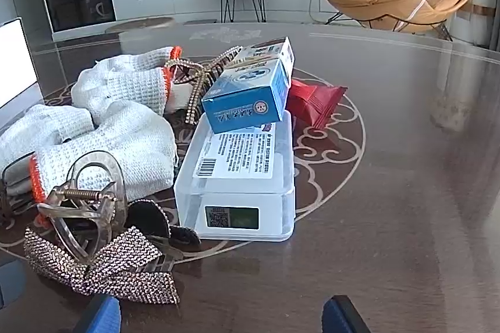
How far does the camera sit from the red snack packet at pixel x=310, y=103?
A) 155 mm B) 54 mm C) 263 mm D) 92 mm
C) 263 mm
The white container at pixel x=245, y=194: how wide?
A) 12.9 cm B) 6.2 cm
B) 6.2 cm
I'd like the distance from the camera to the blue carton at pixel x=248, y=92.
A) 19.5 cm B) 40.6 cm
A) 19.5 cm
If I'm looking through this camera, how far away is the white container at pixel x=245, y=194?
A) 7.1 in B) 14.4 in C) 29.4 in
A) 7.1 in
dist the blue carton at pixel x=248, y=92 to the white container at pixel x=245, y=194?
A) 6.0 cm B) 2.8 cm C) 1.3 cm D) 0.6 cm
A) 6.0 cm
